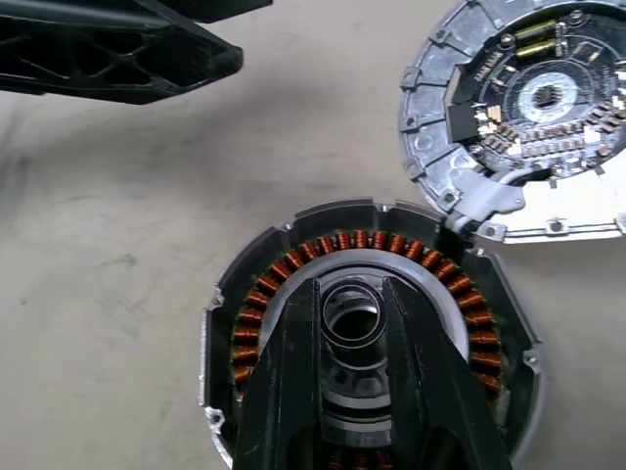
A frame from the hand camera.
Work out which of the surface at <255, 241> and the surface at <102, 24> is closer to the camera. the surface at <102, 24>
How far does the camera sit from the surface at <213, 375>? about 3.9 in
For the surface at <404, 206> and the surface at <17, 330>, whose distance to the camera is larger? the surface at <17, 330>
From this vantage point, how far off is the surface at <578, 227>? about 3.7 in
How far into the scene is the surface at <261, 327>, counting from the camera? about 3.9 in
